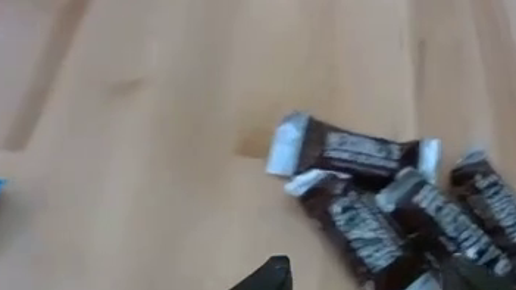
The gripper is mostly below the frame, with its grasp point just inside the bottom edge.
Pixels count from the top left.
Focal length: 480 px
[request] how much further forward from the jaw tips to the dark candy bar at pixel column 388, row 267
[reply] Approximately 77 millimeters
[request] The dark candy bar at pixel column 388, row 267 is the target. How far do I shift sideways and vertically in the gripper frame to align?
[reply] 15 millimeters to the right, 40 millimeters down
